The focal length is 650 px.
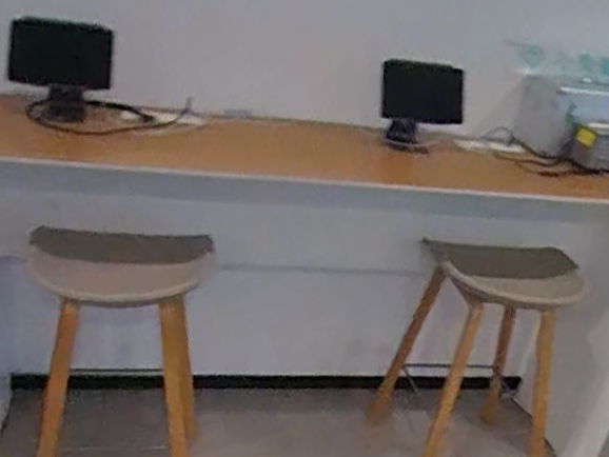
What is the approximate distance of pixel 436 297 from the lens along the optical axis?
6.488ft

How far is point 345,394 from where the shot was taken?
7.608ft

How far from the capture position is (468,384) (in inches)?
94.13

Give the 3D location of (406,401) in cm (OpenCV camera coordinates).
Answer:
(35.7, 60.9, 227.4)

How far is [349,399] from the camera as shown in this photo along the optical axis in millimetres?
2298

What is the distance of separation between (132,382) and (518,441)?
1341 millimetres

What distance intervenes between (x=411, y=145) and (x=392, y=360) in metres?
0.889

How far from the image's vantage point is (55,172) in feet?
4.786

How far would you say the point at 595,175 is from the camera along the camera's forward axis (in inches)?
75.66

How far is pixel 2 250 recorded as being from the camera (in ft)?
5.393

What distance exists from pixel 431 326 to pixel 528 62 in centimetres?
92.5

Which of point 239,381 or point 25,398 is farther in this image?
point 239,381

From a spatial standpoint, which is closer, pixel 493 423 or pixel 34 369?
pixel 34 369

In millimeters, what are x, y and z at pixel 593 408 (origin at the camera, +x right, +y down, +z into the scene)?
(971, 603, 2173)

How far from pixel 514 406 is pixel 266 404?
2.946 ft

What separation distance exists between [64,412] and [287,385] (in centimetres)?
75.1

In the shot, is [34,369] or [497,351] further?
[497,351]

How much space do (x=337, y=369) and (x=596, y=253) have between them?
3.329 ft

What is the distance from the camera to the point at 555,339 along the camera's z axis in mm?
2089

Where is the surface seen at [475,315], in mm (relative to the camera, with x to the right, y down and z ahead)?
(511, 259, 1931)

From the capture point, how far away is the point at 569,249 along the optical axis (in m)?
1.968
